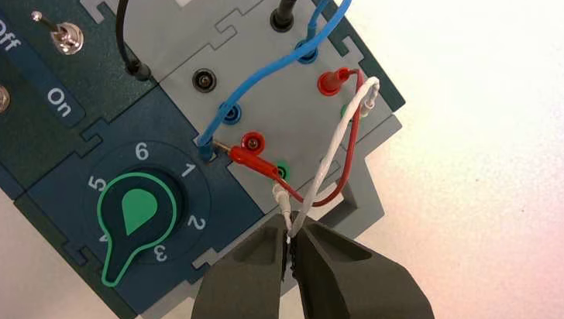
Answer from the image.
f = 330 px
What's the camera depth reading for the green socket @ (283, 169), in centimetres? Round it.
20 centimeters
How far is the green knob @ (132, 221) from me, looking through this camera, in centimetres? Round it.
17 centimeters
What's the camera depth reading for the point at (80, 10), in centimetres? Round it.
18 centimeters
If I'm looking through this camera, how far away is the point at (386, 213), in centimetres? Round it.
30 centimeters
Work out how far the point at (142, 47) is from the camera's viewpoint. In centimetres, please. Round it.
19 centimeters
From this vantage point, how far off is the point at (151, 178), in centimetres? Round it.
17 centimeters
